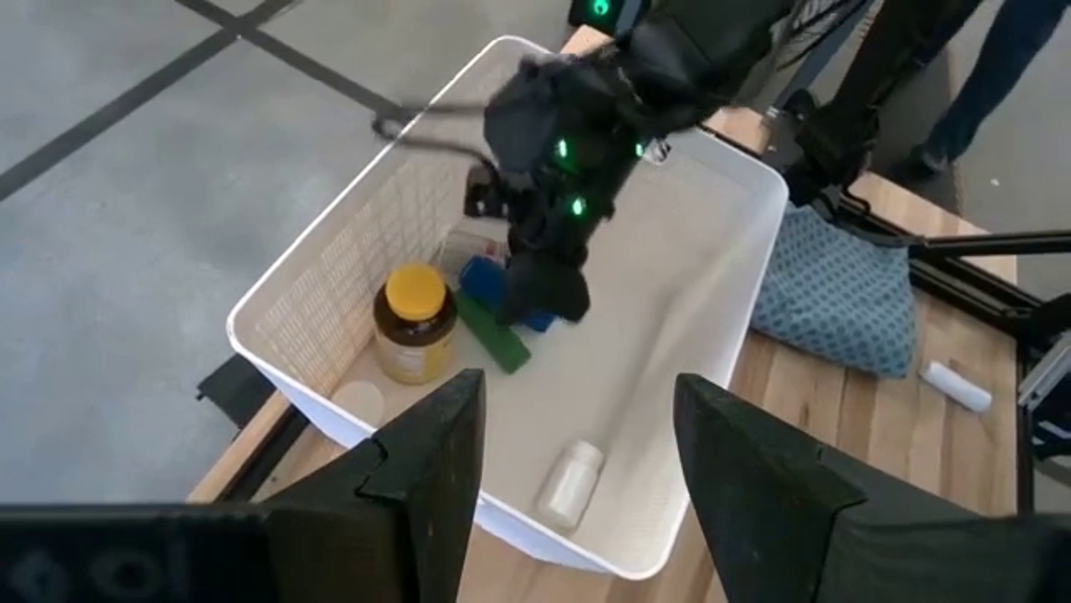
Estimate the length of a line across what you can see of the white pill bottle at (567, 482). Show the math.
Physical size: about 4.3 cm
Edges: (550, 474), (592, 495)
Size in pixels = sqrt((592 - 550)^2 + (495 - 474)^2) = 47 px
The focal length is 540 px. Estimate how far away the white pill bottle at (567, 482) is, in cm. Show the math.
Distance = focal length * physical size / size in pixels = 540 * 4.3 / 47 = 49.4 cm
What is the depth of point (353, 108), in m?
1.785
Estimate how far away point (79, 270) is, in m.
1.352
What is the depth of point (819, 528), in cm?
6.1
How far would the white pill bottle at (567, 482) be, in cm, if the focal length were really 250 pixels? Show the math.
Distance = focal length * physical size / size in pixels = 250 * 4.3 / 47 = 22.9 cm
